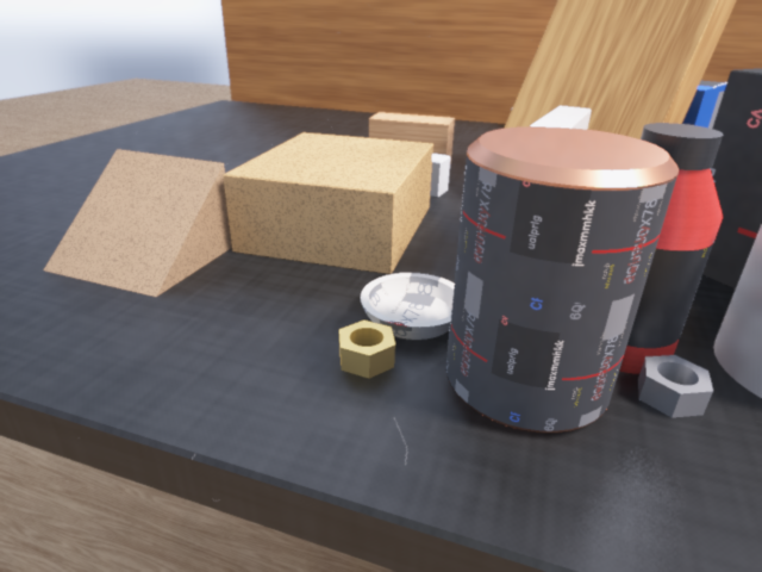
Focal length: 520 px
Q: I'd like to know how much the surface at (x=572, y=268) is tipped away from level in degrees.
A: 90
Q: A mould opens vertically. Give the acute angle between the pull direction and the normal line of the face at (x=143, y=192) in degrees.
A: 37
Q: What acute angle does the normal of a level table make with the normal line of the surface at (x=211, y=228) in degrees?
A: 90
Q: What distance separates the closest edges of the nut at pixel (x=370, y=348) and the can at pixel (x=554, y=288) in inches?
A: 1
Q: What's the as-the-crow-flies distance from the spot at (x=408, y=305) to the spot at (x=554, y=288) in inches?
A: 5
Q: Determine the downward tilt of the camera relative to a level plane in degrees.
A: 29
